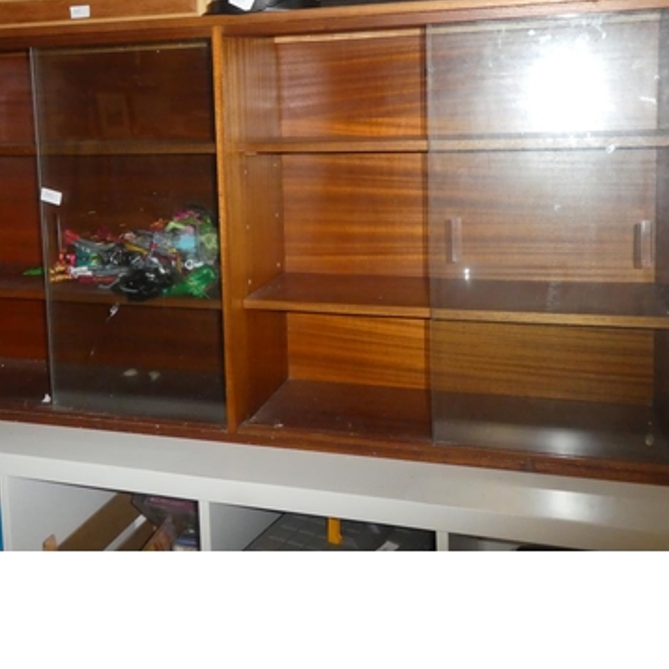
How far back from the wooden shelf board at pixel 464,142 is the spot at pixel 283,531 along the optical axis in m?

Just about 0.22m.

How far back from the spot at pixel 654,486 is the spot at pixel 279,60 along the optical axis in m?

Just about 0.33m.

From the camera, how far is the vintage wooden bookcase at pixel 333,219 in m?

Close to 1.59m.

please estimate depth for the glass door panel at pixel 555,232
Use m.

Somewhere near 1.40m.

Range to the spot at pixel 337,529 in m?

It's 1.49m away.

